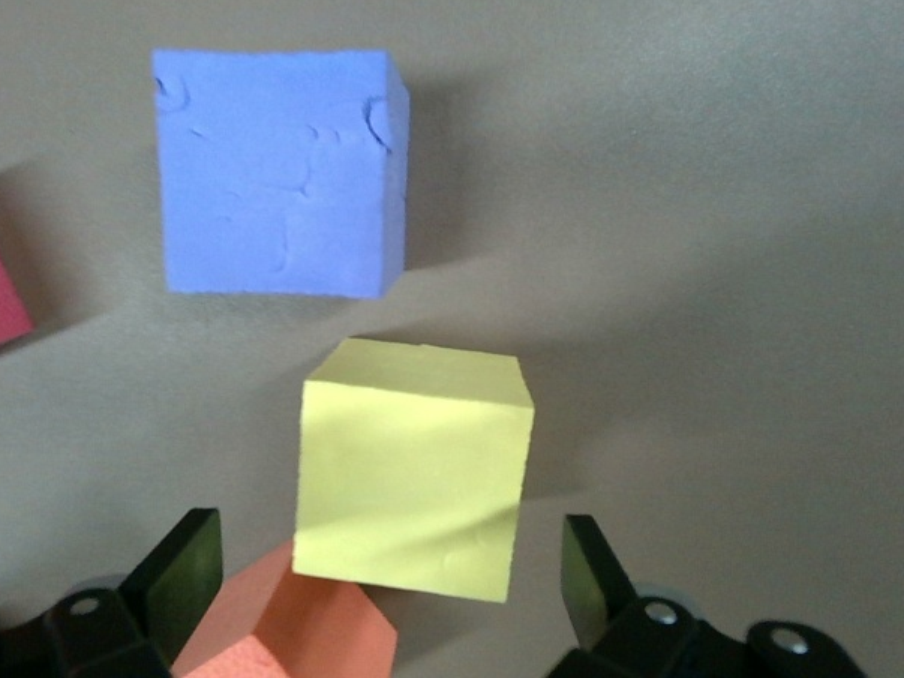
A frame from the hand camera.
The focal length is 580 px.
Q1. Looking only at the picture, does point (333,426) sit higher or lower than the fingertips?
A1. Point (333,426) is higher in the picture.

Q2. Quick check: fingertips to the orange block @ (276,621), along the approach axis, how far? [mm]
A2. Close to 18 millimetres.

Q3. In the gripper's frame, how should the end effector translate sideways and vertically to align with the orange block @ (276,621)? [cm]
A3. Shift 3.9 centimetres left and 3.5 centimetres down.

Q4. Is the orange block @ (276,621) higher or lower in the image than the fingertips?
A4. The orange block @ (276,621) is lower in the image.

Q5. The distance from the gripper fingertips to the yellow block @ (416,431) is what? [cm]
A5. I estimate 3.4 centimetres.

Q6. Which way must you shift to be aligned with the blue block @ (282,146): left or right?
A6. It's left for the blue block @ (282,146).

